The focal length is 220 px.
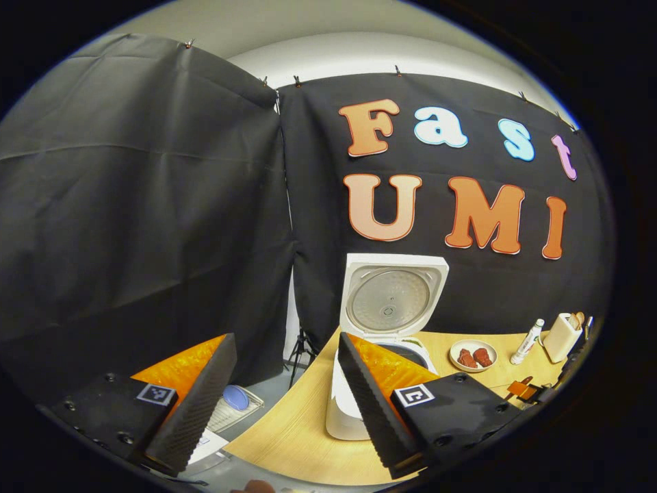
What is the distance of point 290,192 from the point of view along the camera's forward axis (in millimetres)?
1009

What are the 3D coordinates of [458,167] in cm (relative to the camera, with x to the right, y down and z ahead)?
(52.3, -33.9, 69.4)

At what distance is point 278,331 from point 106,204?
1085 mm

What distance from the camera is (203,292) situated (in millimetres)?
568

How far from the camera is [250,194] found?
0.764 meters

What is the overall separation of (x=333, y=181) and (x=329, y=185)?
3.1 cm

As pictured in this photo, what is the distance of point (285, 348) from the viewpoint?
1281mm

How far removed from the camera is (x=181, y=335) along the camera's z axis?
18.77 inches

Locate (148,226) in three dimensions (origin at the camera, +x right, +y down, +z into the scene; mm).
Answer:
(-411, -56, 379)

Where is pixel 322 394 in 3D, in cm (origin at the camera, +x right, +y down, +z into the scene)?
(0.7, 43.6, 45.1)

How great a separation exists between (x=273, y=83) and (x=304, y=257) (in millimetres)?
1142

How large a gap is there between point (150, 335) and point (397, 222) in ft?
3.038

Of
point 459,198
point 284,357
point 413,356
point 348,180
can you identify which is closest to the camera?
point 413,356

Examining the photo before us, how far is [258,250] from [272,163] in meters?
0.446

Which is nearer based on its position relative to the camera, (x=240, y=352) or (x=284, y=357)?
(x=240, y=352)

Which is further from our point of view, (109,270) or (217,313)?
(217,313)

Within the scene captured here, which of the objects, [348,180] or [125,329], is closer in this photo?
[125,329]

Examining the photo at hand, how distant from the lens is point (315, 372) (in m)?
0.551

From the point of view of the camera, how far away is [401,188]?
80.4cm

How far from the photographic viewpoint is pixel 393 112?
2.430 feet

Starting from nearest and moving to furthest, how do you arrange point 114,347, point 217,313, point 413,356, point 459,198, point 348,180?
1. point 114,347
2. point 413,356
3. point 217,313
4. point 459,198
5. point 348,180

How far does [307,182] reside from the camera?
980 mm

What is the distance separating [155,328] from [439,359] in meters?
0.836
